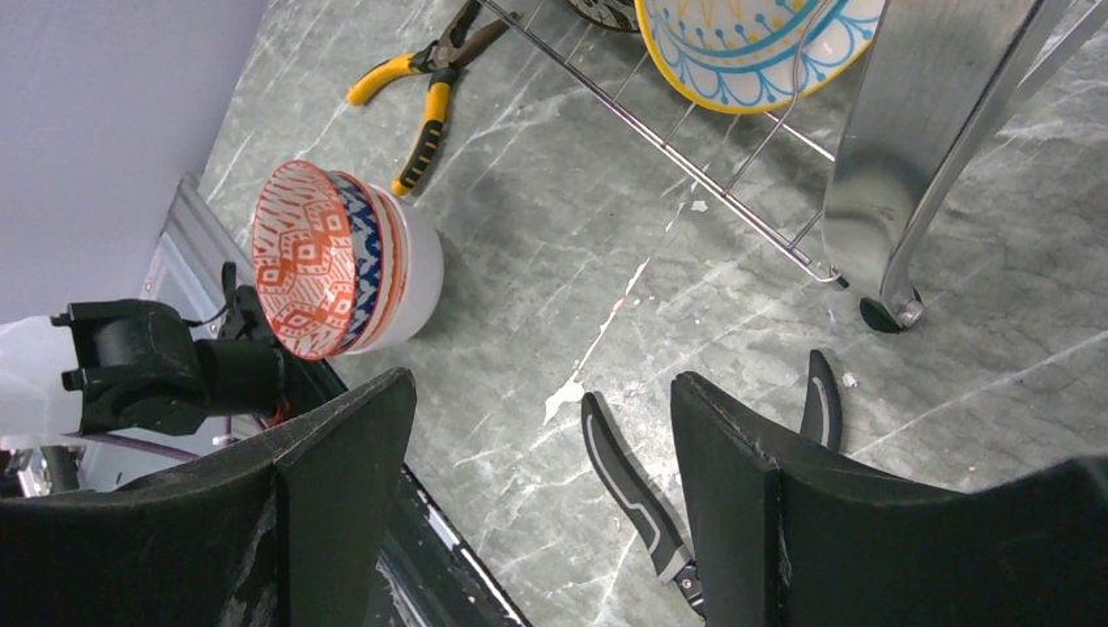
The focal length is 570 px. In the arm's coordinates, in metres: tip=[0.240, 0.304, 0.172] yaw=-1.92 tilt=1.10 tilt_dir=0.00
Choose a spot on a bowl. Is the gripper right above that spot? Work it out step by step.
Bowl: at (721, 45)
Spot straight below the gripper: (737, 381)
Error right in the image ≈ 0.022 m (measured in the arm's xy plane; from this camera angle, the point appears left of the landing spot)
Error up in the image ≈ 0.132 m
Image right, in the arm's axes = (cos(yaw), sin(yaw)) = (cos(-1.92), sin(-1.92)) = (-0.342, -0.940)
Image up, in the arm's axes = (-sin(yaw), cos(yaw)) = (0.940, -0.342)
Move = error right * image right + error up * image up = 0.022 * (-0.342, -0.940) + 0.132 * (0.940, -0.342) = (0.117, -0.066) m
Goal = tip + move = (0.240, 0.304) + (0.117, -0.066) = (0.357, 0.238) m
Length of the move = sqrt(0.117^2 + (-0.066)^2) = 0.134 m
Lined up (within 0.02 m)? 0.134 >= 0.02, so no
